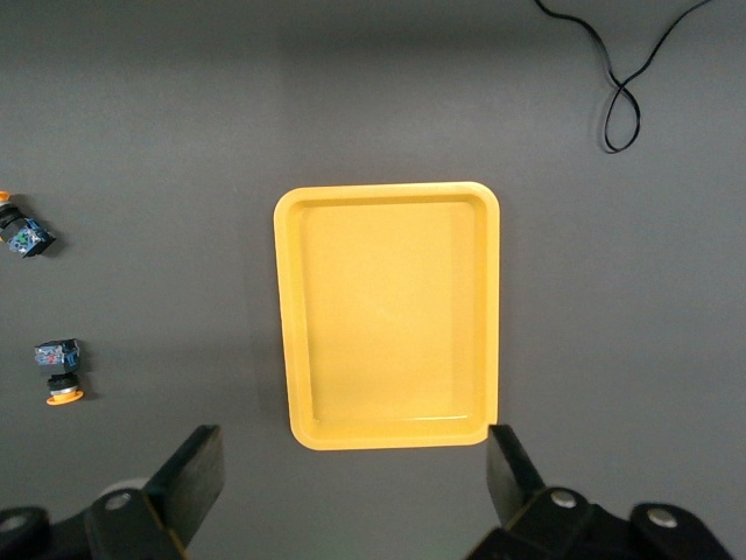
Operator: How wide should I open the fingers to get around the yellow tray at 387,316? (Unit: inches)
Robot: 10.4 inches
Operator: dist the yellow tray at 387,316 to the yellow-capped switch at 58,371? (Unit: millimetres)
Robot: 426 millimetres
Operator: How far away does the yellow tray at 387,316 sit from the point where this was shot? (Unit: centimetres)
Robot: 57.4 centimetres
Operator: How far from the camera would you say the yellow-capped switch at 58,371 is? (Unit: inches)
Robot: 22.5 inches
